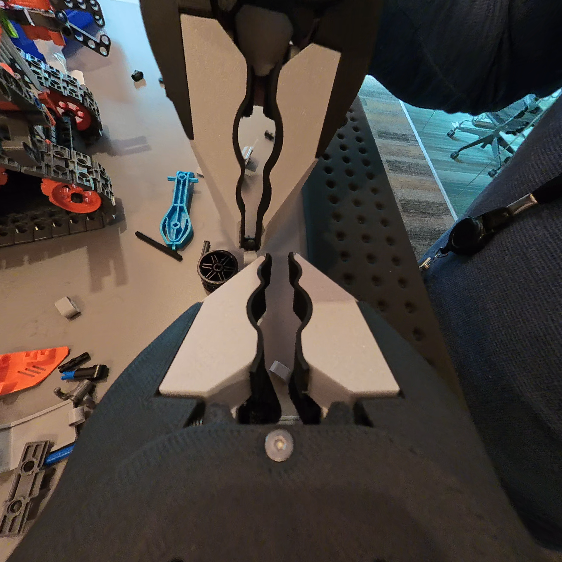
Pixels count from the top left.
- hey which is further back, the spot at [401, 51] or the spot at [213, 195]
- The spot at [401, 51].
- Is the spot at [384, 391] less than 81 millimeters from the camera?
- Yes.
- How much depth separates the spot at [234, 159] from the spot at [378, 128]? I need it in millimetres.
- 2300 millimeters.
- distance the spot at [384, 391] and the spot at [234, 159]
I need it in millimetres.
- 116 millimeters.
- What's the 3D distance the spot at [430, 111] to the spot at [142, 84]? I need it in millimetres.
- 3483 millimeters.
- If I'm looking through this camera, how far away is the spot at [142, 84]? I need it in millimetres.
- 313 millimeters.
- depth of the spot at [430, 111]
I need it in millimetres.
- 2703 millimeters.
